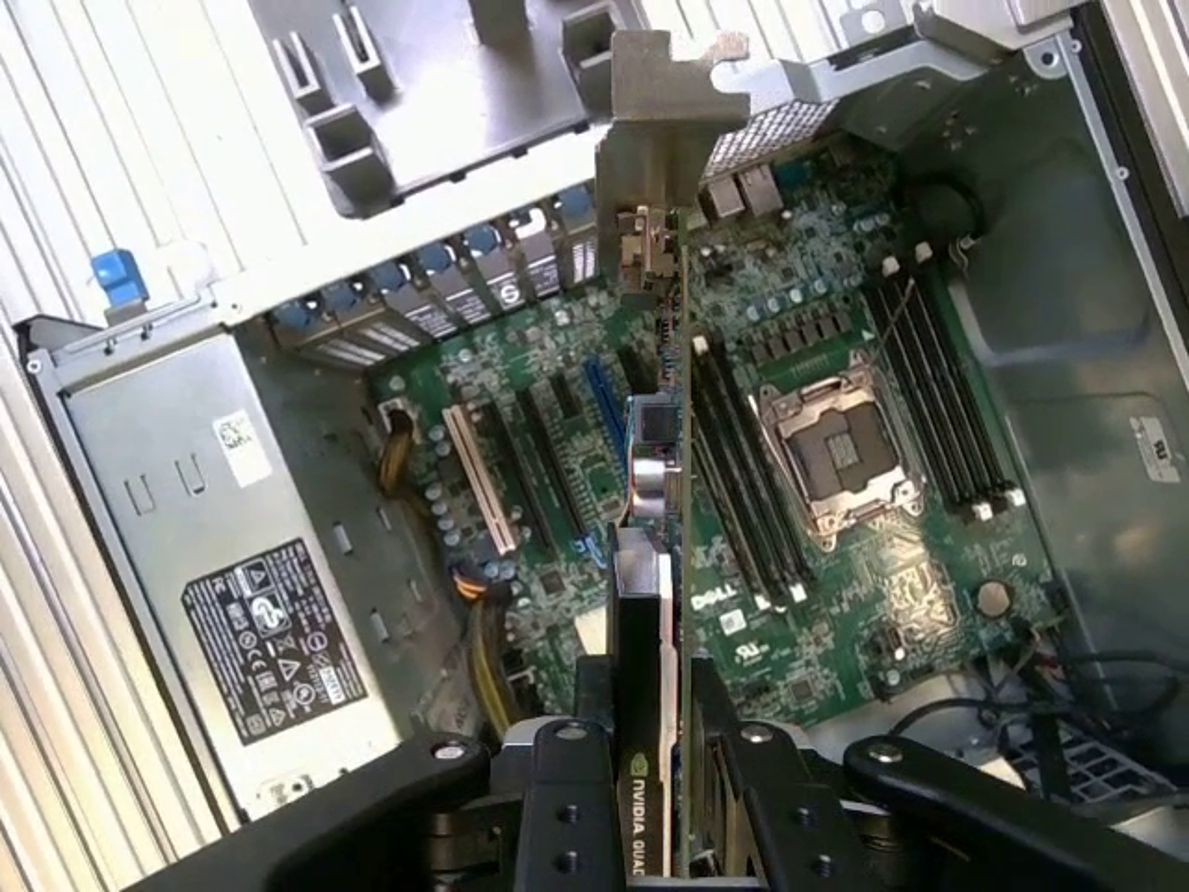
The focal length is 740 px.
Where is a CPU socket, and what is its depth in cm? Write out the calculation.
Position in the image: (836, 437)
Endpoints: (813, 384), (869, 520)
Size in pixels = √((869 − 813)² + (520 − 384)²) = 147 px
Real size ≈ 8.4 cm
Distance = focal length × real size / size in pixels = 740 × 8.4 / 147 = 42.3 cm
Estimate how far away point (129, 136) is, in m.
0.423
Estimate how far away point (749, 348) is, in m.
0.415
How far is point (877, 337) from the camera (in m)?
0.417
